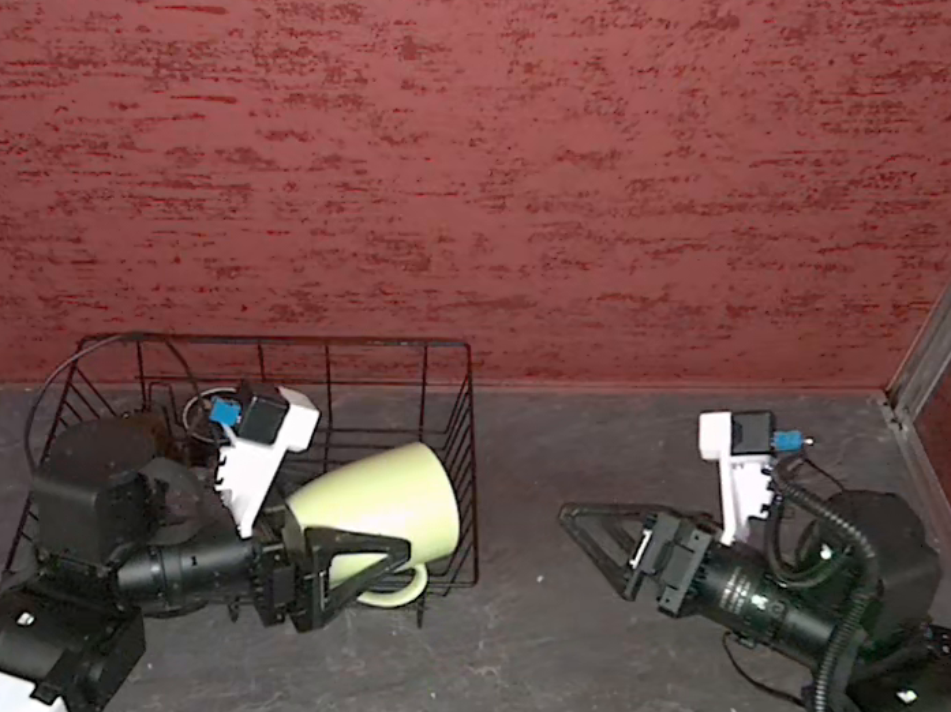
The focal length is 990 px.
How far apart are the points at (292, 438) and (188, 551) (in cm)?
9.5
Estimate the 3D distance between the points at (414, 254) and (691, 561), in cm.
59.1
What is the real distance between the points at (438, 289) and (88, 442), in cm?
65.8
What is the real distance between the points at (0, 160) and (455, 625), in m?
0.68
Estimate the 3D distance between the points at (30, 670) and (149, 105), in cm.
65.0
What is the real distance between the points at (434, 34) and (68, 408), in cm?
53.8
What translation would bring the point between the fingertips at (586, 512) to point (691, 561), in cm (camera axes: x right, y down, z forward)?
5.1, 3.0, -8.8
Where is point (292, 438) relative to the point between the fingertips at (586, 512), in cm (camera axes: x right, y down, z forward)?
-20.3, -4.8, -11.6
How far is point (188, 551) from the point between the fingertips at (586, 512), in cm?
29.2
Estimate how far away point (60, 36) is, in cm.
92.1
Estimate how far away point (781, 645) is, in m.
0.63
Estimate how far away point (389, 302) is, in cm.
116.6
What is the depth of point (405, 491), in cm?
66.2
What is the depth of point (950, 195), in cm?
106.3
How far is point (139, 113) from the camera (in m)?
0.98
